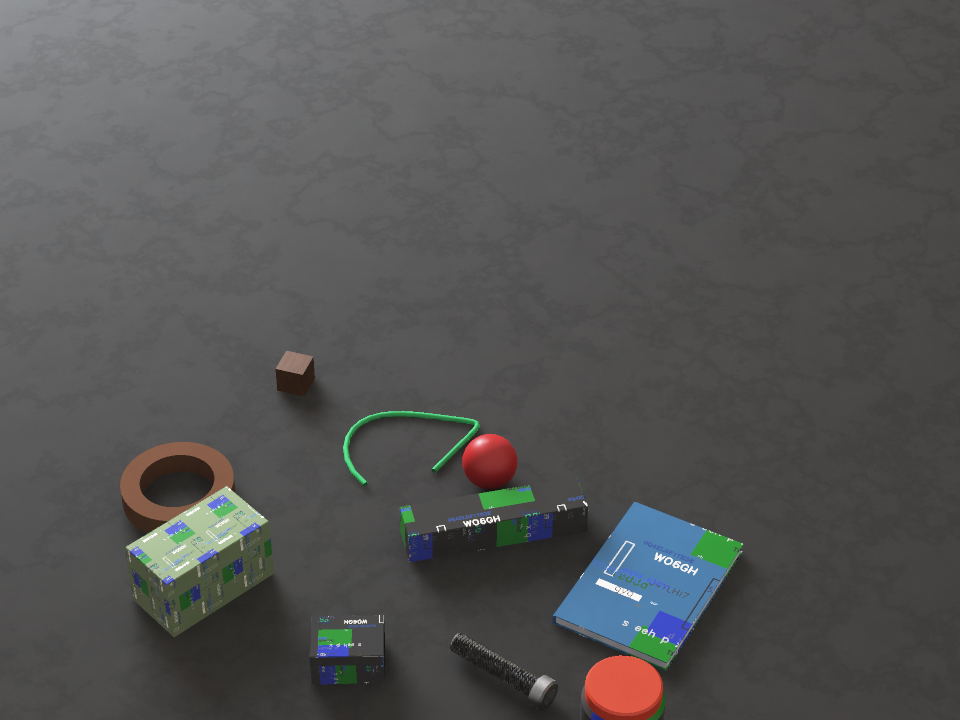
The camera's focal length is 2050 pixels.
Q: Say the depth of the box at (347,649).
A: 6.2 feet
Q: So how far away from us is the book at (648,585) in this picture?
A: 6.6 feet
Q: Is the cube at (295,373) nearer the camera than the spot at (836,102) is?
A: Yes
Q: Which sits in front relative to the camera, the spot at (816,190) or the spot at (91,513)?
A: The spot at (91,513)
Q: If I'm looking through this camera, how far away is the spot at (707,587)?
A: 6.6 feet
Q: Between the book at (648,585) and the cube at (295,373), how far is it?
A: 1.5 feet
